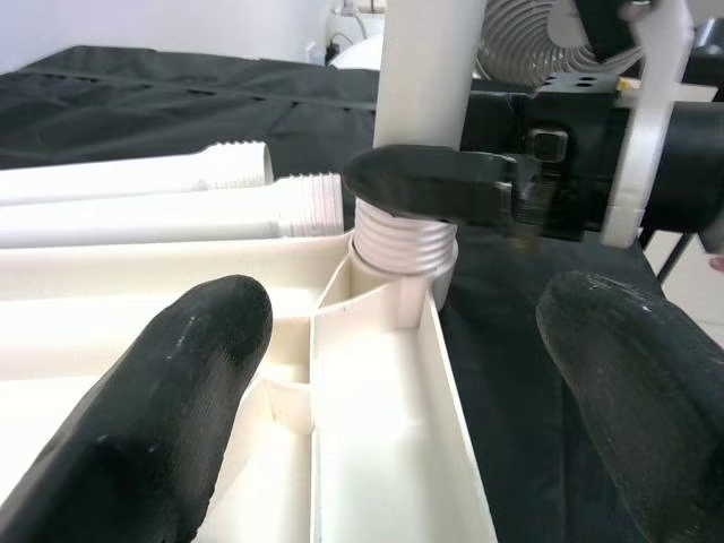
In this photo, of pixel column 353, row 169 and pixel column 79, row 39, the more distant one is pixel column 79, row 39.
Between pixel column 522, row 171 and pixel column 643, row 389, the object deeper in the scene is pixel column 522, row 171.
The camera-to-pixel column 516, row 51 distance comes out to 56.6 centimeters.
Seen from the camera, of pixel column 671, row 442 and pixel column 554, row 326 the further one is pixel column 554, row 326.
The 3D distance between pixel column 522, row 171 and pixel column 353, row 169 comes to 6.9 centimeters.
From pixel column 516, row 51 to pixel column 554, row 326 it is 57.0 centimeters.
